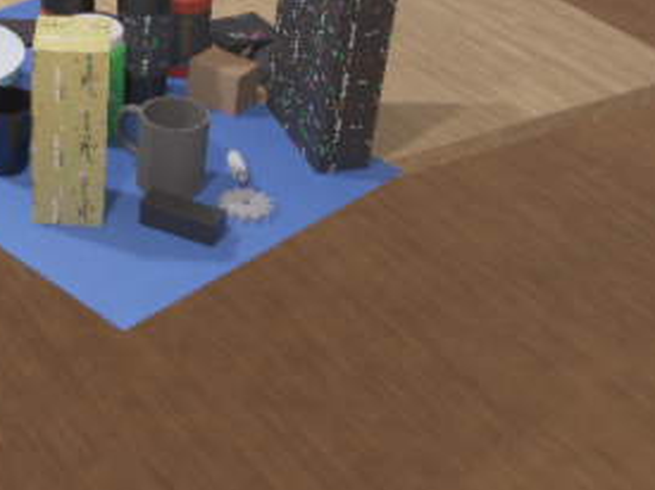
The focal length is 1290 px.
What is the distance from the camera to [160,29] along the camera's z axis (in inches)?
54.70

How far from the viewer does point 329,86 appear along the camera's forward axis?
1.310 meters

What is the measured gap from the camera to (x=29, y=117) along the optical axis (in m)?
1.257

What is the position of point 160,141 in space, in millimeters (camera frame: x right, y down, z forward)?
(-160, -101, 1251)

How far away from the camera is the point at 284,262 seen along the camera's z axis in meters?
2.398

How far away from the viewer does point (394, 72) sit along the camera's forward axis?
1585 mm

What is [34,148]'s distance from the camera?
117.8 cm

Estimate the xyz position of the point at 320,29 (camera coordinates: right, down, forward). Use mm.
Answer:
(-8, -216, 1313)

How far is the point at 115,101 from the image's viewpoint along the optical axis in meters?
1.348

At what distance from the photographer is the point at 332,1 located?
127.9 cm

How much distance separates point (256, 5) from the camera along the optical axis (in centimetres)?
170.3
